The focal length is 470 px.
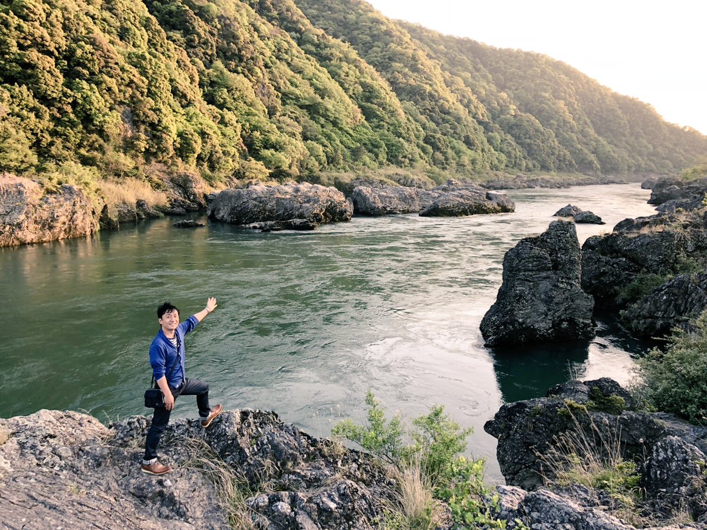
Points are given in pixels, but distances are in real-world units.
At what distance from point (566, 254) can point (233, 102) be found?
4729 cm

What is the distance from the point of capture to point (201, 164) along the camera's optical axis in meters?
43.4

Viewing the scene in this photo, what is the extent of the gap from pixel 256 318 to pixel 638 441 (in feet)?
31.2

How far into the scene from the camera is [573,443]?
5302 mm

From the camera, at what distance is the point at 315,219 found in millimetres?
31311

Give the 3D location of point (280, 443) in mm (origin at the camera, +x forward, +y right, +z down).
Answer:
(4820, -754, 1842)

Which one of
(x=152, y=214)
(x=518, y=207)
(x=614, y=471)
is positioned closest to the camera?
(x=614, y=471)

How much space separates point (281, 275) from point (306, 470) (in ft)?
43.0

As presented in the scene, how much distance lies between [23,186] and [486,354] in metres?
23.4

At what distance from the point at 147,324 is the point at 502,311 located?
8.89 m

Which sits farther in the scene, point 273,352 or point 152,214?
point 152,214

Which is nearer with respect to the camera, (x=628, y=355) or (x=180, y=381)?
(x=180, y=381)

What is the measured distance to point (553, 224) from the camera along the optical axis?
11.9 meters

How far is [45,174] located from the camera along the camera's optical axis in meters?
27.4

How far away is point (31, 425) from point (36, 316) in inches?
364

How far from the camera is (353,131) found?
2621 inches

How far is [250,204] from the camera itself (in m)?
30.7

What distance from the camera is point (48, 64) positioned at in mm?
32986

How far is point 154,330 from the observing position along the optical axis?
460 inches

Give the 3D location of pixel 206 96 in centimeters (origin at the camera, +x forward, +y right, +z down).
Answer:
(5015, -1575, -1803)

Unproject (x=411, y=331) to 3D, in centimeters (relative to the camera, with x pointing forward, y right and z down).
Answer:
(1186, 148, 169)

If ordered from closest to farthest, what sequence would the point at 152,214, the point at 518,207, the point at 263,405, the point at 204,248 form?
1. the point at 263,405
2. the point at 204,248
3. the point at 152,214
4. the point at 518,207

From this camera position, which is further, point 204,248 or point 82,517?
point 204,248
